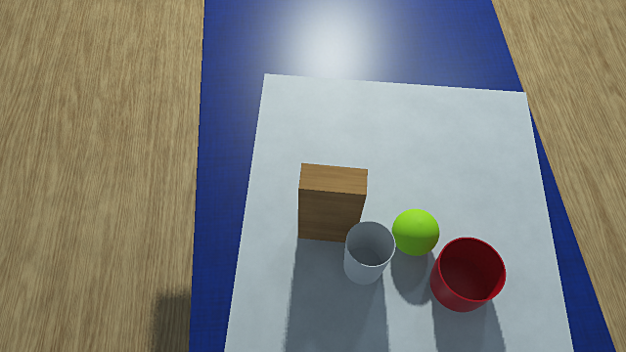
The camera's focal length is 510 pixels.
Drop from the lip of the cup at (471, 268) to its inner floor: 59 millimeters
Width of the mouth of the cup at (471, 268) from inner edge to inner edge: 81 millimeters
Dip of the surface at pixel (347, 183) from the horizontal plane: 0°
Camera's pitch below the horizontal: 60°
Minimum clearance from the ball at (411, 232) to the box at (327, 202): 49 millimeters
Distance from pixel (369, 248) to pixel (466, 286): 139 millimeters
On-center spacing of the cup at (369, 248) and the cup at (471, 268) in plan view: 132 millimeters
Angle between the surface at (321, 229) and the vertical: 0°
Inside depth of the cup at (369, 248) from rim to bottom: 78 millimeters
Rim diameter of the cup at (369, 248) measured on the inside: 59 millimeters
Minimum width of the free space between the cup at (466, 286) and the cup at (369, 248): 59 millimeters
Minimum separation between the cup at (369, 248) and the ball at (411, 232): 19 millimeters
